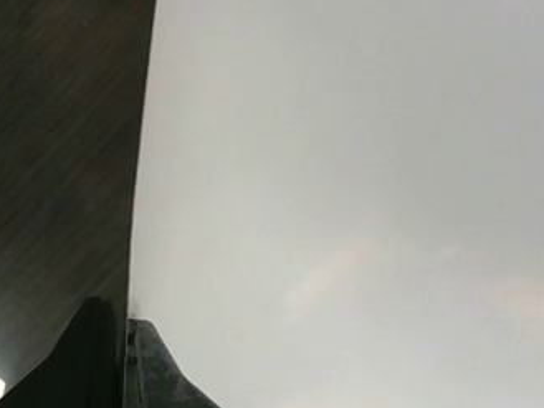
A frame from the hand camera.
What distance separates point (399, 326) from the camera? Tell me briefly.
Close to 22.8 cm.

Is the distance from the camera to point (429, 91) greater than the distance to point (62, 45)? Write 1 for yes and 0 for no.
1

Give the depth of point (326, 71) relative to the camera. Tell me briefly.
Roughly 19.3 cm.

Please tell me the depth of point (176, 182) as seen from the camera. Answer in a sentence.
Its depth is about 18.7 cm.

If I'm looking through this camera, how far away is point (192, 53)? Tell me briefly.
Roughly 17.9 cm.

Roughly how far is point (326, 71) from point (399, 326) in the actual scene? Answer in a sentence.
That's roughly 8.4 cm.

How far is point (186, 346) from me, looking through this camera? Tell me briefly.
Depth: 20.3 cm.

